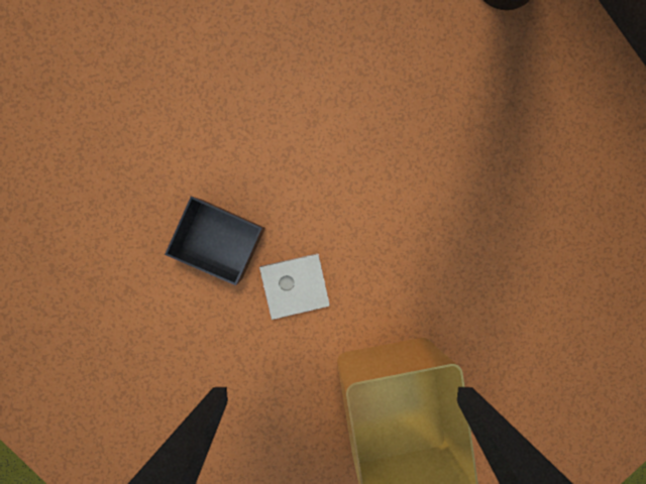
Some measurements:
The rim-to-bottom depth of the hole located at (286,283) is 1.0cm.
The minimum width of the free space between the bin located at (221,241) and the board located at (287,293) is 1.4cm.
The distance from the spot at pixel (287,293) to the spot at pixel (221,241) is 9.9cm.
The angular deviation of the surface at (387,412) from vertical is 90°.
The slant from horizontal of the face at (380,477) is 90°.
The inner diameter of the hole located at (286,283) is 1.8cm.
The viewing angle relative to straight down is 5°.
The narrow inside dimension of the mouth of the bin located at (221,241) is 6.4cm.
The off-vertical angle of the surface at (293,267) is 90°.
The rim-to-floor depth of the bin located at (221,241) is 3.7cm.
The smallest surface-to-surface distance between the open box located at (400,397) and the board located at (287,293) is 6.5cm.
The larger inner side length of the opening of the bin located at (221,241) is 7.7cm.
